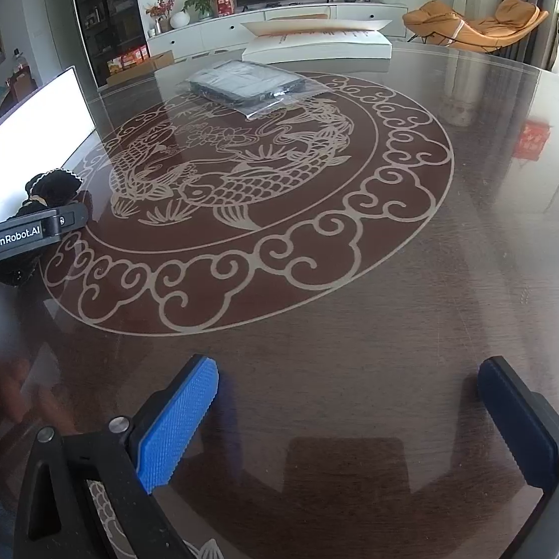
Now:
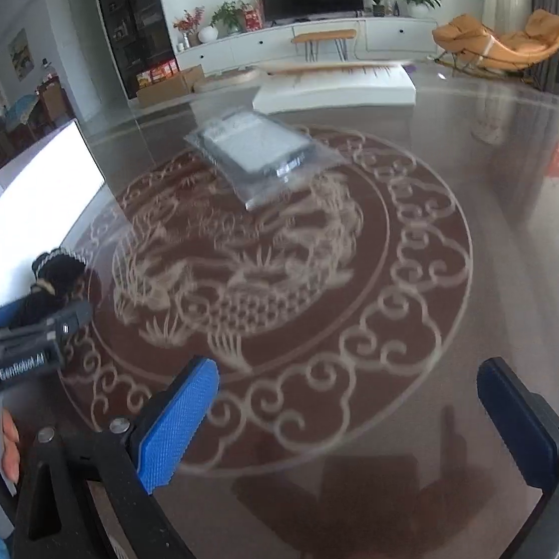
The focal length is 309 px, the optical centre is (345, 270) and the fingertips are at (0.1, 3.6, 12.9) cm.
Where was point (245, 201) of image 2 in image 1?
[246, 114]
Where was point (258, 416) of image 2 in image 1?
[267, 265]
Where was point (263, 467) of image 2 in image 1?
[273, 314]
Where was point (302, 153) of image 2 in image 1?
[294, 84]
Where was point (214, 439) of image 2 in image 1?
[219, 295]
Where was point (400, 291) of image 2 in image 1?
[394, 168]
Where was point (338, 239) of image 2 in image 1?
[333, 137]
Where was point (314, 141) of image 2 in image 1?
[304, 77]
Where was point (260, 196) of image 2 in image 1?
[259, 111]
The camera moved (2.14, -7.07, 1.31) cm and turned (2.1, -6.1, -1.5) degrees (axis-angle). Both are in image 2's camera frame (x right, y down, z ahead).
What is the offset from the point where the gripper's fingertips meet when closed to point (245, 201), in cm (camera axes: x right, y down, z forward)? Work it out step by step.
Match in image 1: (246, 114)
Lens distortion: too large to triangulate
Depth by eye ≈ 22.5 cm
Right of the camera ≈ -7.7 cm
Down from the camera ≈ -5.3 cm
Offset = (right, down, depth) - fingertips = (-7.7, -5.3, 22.5) - (0.1, 3.6, 12.9) = (-7.8, -8.9, 9.6) cm
Between the fingers? no
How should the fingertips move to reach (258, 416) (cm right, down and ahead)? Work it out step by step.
Match in image 1: (267, 265)
Lens distortion: too large to triangulate
Depth by eye ≈ 13.7 cm
Right of the camera ≈ -4.3 cm
Down from the camera ≈ 7.3 cm
Offset = (right, down, depth) - fingertips = (-4.3, 7.3, 13.7) - (0.1, 3.6, 12.9) = (-4.4, 3.7, 0.8) cm
Between the fingers? no
